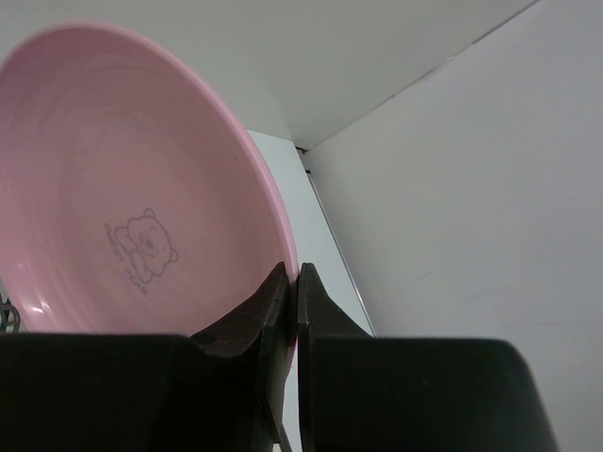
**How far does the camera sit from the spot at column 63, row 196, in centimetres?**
~19.6 cm

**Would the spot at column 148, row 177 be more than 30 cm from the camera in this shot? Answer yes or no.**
No

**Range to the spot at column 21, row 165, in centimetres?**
~19.0 cm

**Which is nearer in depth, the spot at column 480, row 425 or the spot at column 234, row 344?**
The spot at column 480, row 425

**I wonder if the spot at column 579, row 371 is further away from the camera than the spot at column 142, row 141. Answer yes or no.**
Yes

